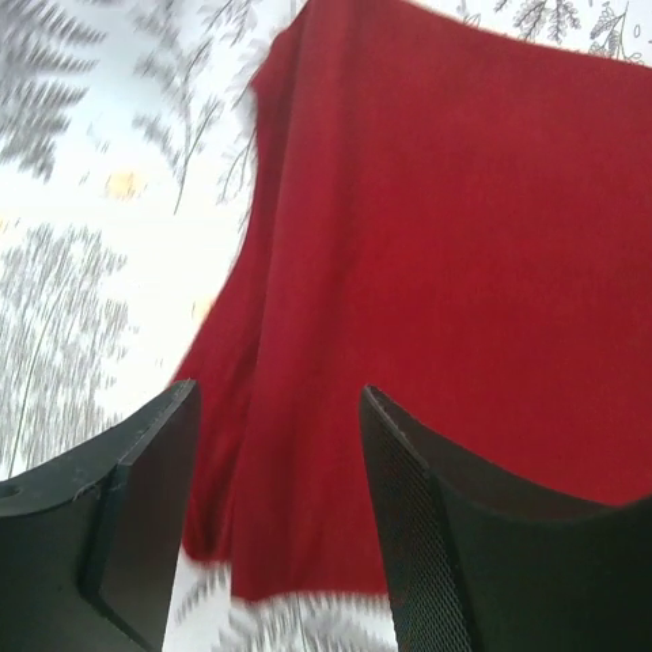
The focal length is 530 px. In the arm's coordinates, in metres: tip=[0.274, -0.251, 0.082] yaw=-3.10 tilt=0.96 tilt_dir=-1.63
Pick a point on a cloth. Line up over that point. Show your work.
Cloth: pixel (485, 238)
Where the gripper would land: (258, 389)
Gap right in the image ≈ 0.086 m
Gap up in the image ≈ 0.057 m
Image right, in the arm's axes = (cos(yaw), sin(yaw)) = (cos(-3.10), sin(-3.10)) = (-0.999, -0.042)
Image up, in the arm's axes = (-sin(yaw), cos(yaw)) = (0.042, -0.999)
Move = gap right × image right + gap up × image up = 0.086 × (-0.999, -0.042) + 0.057 × (0.042, -0.999) = (-0.084, -0.061) m
Target = tip + move = (0.274, -0.251) + (-0.084, -0.061) = (0.190, -0.312) m
Length of the move = √((-0.084)² + (-0.061)²) = 0.104 m
Already lined up (within 0.02 m)? 0.104 ≥ 0.02, so no
